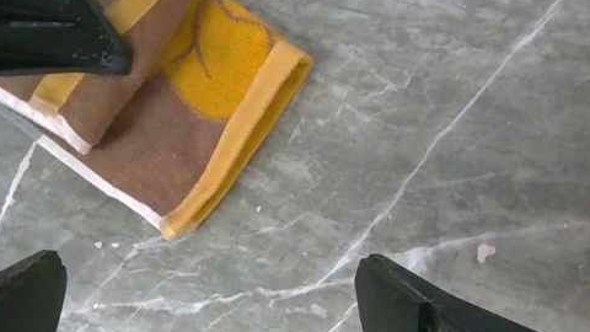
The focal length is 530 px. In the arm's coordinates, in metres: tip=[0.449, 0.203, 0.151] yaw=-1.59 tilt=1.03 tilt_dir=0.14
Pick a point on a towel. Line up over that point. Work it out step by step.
Towel: pixel (160, 129)
Spot straight below the gripper: (287, 269)
Gap right in the image ≈ -0.069 m
Gap up in the image ≈ 0.078 m
Image right, in the arm's axes = (cos(yaw), sin(yaw)) = (cos(-1.59), sin(-1.59)) = (-0.019, -1.000)
Image up, in the arm's axes = (-sin(yaw), cos(yaw)) = (1.000, -0.019)
Move = gap right × image right + gap up × image up = -0.069 × (-0.019, -1.000) + 0.078 × (1.000, -0.019) = (0.079, 0.068) m
Target = tip + move = (0.449, 0.203) + (0.079, 0.068) = (0.528, 0.271) m
Distance to move = √(0.079² + 0.068²) = 0.104 m
Lined up before moving (within 0.02 m)? 0.104 ≥ 0.02, so no
